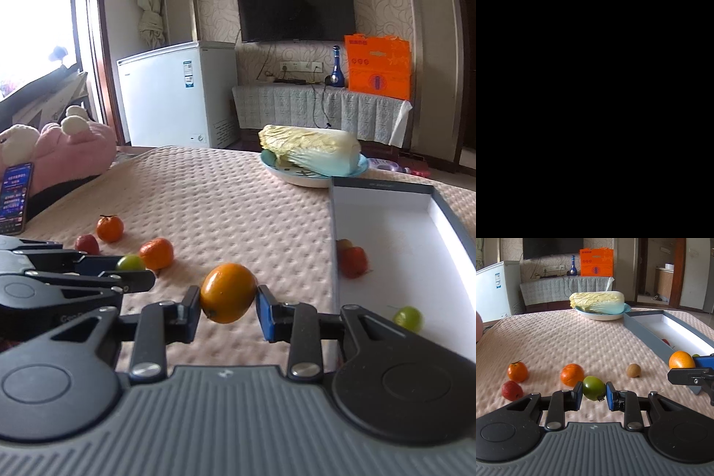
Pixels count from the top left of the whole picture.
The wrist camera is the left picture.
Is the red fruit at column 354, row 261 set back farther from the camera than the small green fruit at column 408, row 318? yes
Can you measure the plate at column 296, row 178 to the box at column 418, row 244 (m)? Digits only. 0.220
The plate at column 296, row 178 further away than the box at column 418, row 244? yes
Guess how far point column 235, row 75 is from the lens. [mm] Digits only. 1949
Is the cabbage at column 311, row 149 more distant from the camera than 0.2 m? yes
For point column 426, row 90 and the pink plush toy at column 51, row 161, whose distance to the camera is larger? point column 426, row 90
